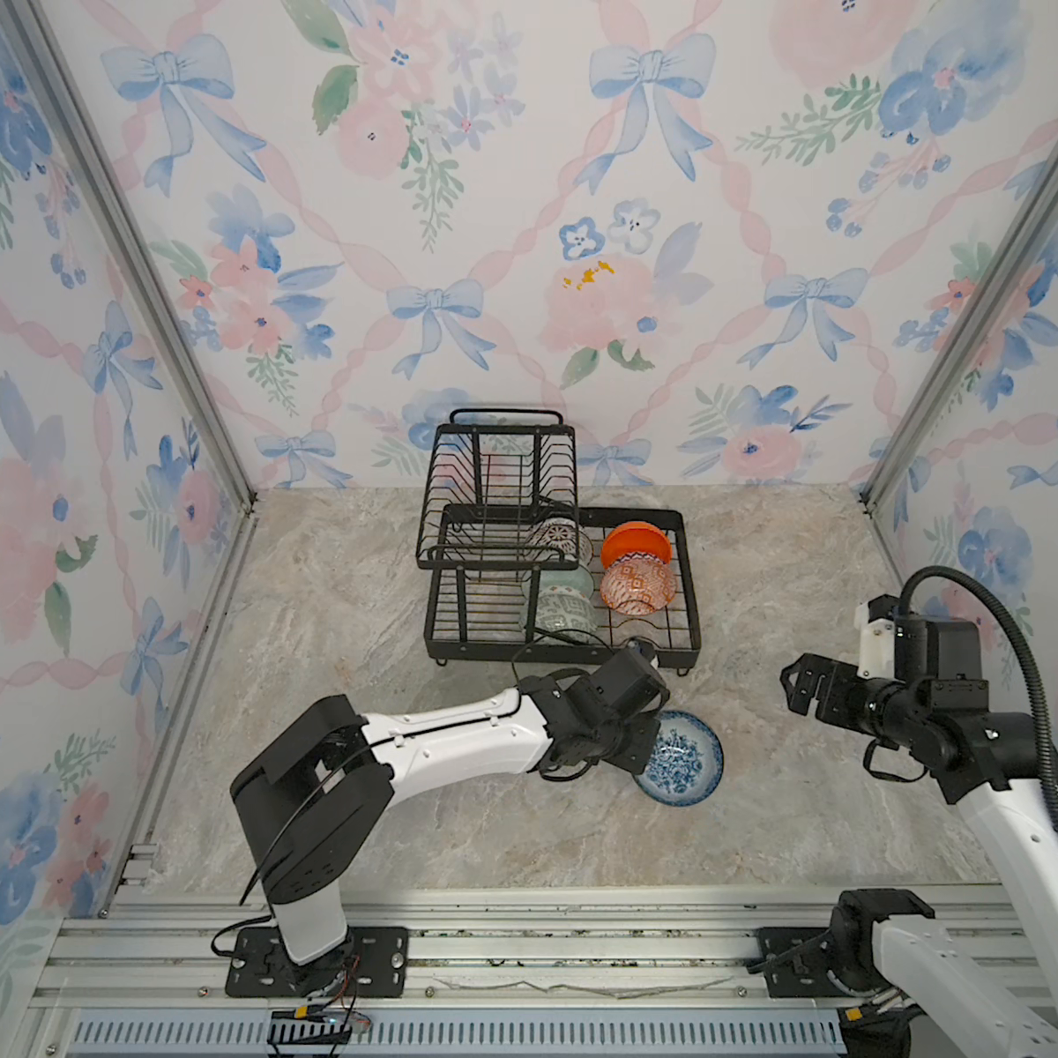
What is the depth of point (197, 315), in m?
0.986
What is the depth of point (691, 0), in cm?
72.6
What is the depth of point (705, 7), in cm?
72.8
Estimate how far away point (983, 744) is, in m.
0.505
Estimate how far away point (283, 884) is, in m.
0.450
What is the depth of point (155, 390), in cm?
98.3
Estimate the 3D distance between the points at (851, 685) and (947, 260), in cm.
66.1
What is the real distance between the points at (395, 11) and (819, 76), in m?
0.492
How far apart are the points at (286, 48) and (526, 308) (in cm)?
41.7
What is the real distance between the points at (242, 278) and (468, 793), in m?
0.791
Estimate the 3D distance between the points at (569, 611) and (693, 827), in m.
0.347
